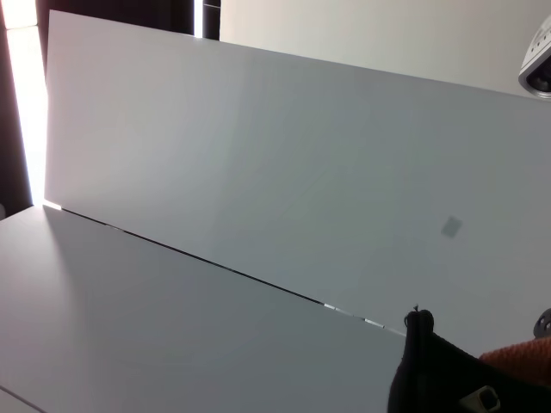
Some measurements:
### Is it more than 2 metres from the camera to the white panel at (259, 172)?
no

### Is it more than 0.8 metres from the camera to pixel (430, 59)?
yes

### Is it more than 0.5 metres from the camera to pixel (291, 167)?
yes

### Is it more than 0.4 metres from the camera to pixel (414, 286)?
yes

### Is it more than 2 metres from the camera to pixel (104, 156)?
no

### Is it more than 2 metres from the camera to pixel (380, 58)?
no

